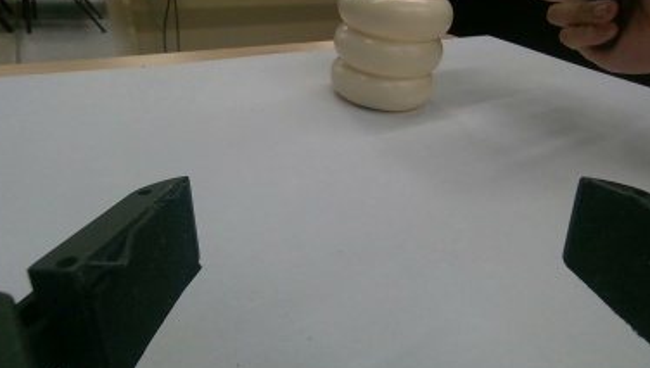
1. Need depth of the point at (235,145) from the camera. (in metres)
Approximately 0.279 metres.
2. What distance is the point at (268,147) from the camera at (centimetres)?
The camera is 28.2 centimetres from the point at (268,147).
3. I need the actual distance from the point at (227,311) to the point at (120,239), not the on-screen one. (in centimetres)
Around 10.8 centimetres, point to point.
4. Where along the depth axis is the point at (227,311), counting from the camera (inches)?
I'd say 6.5 inches.
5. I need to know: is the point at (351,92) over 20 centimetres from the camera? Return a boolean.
True
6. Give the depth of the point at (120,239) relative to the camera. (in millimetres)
66 millimetres from the camera.
